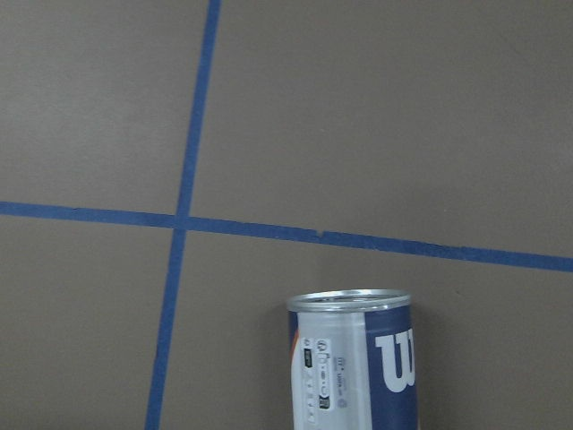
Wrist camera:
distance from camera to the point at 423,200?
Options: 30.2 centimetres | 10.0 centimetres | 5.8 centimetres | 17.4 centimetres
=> 30.2 centimetres
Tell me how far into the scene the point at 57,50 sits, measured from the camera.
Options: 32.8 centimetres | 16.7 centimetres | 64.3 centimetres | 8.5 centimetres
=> 32.8 centimetres
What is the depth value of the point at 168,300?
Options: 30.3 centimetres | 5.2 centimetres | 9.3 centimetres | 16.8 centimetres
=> 30.3 centimetres
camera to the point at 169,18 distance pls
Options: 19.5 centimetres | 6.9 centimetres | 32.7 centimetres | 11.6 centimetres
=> 32.7 centimetres
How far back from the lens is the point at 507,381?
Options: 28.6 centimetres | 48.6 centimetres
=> 28.6 centimetres
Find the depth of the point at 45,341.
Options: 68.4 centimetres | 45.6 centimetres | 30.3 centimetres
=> 30.3 centimetres
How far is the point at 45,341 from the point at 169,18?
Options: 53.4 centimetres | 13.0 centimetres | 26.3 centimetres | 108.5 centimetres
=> 26.3 centimetres
